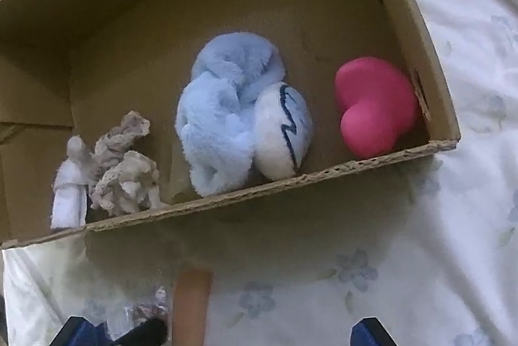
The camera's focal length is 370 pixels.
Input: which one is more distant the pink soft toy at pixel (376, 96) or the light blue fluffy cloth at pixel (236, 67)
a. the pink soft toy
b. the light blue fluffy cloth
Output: b.
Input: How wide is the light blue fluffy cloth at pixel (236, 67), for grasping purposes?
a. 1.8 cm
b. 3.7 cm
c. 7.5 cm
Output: b.
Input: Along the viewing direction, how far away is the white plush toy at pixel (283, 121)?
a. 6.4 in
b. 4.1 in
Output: a.
